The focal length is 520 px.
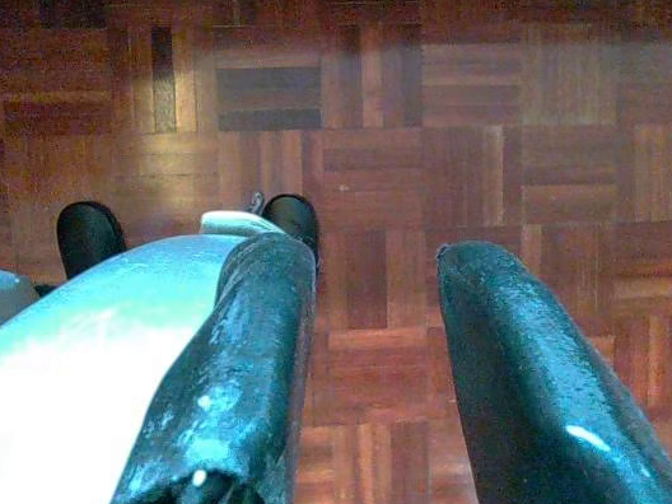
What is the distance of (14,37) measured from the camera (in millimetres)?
611

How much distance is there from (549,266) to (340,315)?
0.965 feet

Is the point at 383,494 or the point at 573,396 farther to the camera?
the point at 383,494

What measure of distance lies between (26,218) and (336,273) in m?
0.395

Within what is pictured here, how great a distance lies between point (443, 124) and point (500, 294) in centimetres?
61.6

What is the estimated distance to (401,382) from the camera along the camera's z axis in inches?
27.66

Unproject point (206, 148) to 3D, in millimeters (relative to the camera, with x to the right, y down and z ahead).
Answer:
(-164, -131, 640)

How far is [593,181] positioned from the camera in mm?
675

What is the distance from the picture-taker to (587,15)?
640 mm

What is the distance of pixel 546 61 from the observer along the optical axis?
0.647 m

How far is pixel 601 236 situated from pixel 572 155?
0.121 meters

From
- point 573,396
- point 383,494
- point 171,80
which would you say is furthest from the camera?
point 383,494

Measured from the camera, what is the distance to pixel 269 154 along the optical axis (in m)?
0.645

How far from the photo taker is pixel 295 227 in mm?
631

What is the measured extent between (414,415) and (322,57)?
0.495 metres

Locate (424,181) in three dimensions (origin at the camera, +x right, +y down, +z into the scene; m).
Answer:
(0.115, -0.093, 0.661)

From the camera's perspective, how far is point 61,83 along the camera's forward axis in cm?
62.2

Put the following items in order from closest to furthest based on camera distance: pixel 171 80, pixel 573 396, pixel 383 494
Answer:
pixel 573 396, pixel 171 80, pixel 383 494

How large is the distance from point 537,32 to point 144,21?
500 millimetres

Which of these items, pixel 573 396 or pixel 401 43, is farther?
pixel 401 43

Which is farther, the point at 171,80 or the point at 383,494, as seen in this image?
the point at 383,494

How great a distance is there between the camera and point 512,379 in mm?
63

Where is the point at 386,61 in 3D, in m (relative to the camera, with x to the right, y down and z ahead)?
(0.063, -0.244, 0.637)
